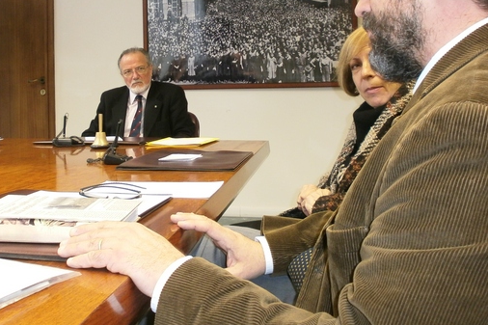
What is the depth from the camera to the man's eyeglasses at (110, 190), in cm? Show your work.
Edges: (80, 189), (142, 192)
Physical size across the view: about 12.8 cm
Size in the image = sqrt((142 - 80)^2 + (192 - 189)^2) = 62 px
Focal length: about 550 px
Depth = focal length * physical size / size in the image = 550 * 12.8 / 62 = 113.5 cm
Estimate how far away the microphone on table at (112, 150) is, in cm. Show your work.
Edges: (122, 121), (103, 163)
Physical size across the view: about 14.5 cm
Size in the image = sqrt((122 - 103)^2 + (163 - 121)^2) = 46 px
Depth = focal length * physical size / size in the image = 550 * 14.5 / 46 = 173.4 cm
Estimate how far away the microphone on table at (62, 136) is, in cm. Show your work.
Edges: (65, 113), (65, 147)
Physical size across the view: about 14.5 cm
Size in the image = 147 - 113 = 34 px
Depth = focal length * physical size / size in the image = 550 * 14.5 / 34 = 234.6 cm
